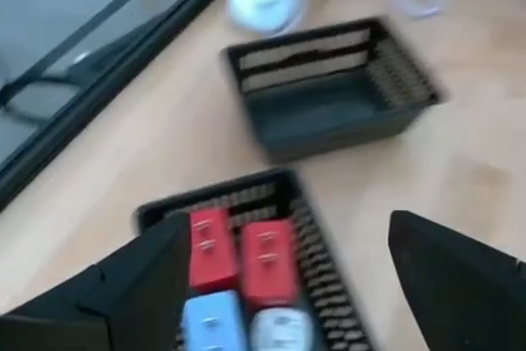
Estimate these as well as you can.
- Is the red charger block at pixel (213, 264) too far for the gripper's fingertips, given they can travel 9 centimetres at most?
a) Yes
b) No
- a
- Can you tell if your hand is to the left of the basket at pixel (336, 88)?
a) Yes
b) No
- a
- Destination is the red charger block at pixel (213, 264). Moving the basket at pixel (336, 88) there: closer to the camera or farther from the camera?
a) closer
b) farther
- a
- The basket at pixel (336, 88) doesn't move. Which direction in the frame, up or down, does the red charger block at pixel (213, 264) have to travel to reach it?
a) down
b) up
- b
